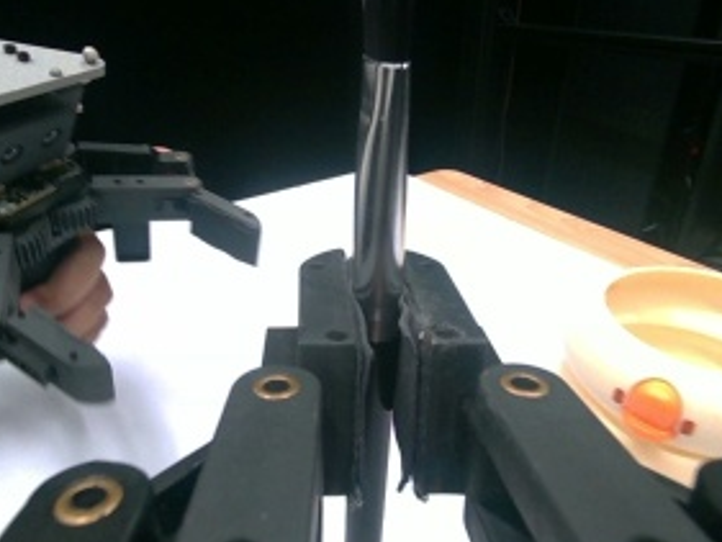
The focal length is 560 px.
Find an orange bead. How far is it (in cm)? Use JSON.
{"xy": [656, 407], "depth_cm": 19.1}
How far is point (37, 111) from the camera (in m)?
0.229
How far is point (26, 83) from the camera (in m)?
0.212
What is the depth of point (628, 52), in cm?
110.2
